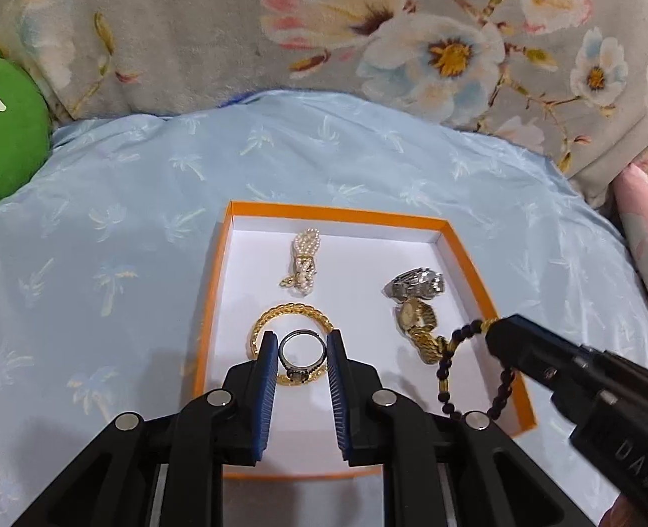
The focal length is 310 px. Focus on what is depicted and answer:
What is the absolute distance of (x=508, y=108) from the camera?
40.5 cm

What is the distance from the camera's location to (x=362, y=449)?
64 millimetres

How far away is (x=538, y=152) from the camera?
46.9cm

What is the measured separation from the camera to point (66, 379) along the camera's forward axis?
14.0 cm

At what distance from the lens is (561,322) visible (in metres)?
0.253

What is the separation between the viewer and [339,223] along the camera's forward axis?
0.900 feet

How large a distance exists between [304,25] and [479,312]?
0.377 metres

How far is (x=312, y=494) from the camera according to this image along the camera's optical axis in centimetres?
13.5

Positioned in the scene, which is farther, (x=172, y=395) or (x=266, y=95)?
(x=266, y=95)

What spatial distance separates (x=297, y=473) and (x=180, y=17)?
0.471 m

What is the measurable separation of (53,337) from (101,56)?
1.235 ft

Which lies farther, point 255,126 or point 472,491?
point 255,126

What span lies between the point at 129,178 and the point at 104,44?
223 mm

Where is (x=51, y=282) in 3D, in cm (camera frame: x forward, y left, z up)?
(18.4, 22.9, -1.7)

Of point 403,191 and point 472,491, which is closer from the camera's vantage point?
point 472,491

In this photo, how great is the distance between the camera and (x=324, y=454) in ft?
0.503

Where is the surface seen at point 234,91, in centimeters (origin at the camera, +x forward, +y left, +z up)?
(37.8, 12.4, 24.6)

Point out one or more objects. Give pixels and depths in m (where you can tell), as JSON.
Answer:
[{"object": "orange tray", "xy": [466, 265], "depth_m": 0.253}, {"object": "small silver ring", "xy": [301, 352]}, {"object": "pale blue bedspread", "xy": [111, 255], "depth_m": 0.218}]
